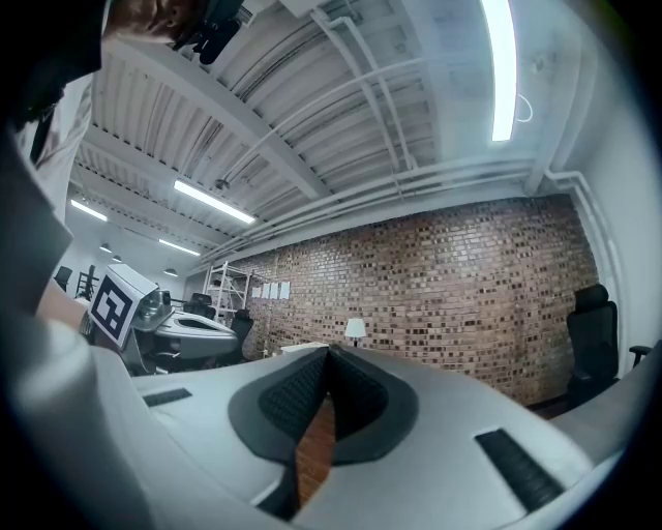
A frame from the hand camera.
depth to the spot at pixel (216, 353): 6 inches
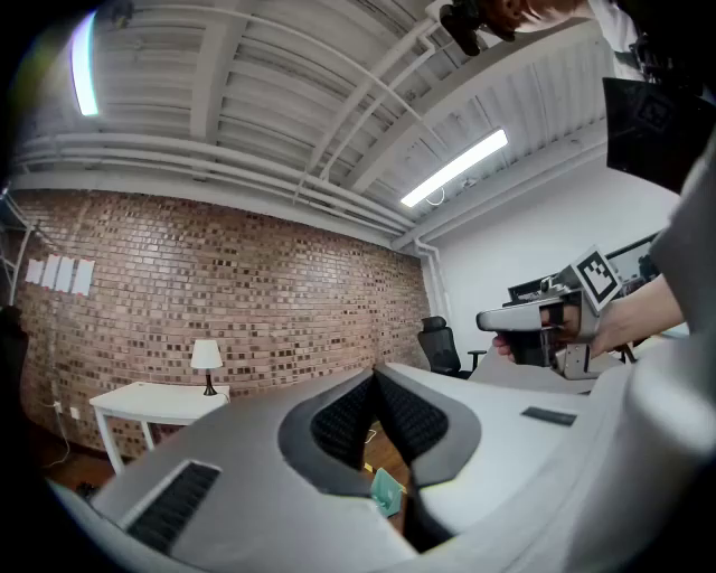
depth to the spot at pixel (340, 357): 63 inches
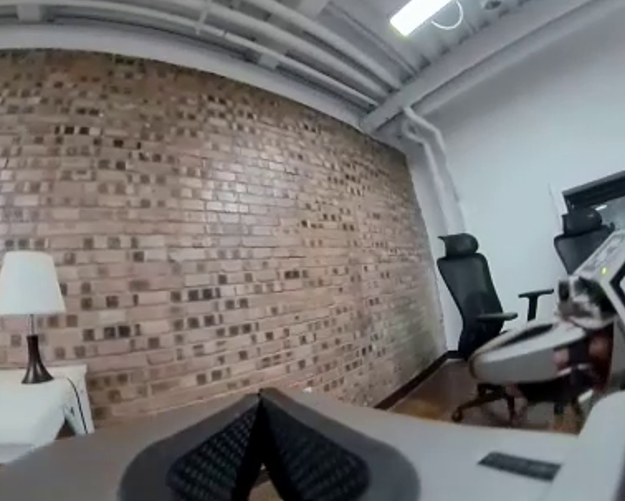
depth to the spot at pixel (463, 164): 89 inches
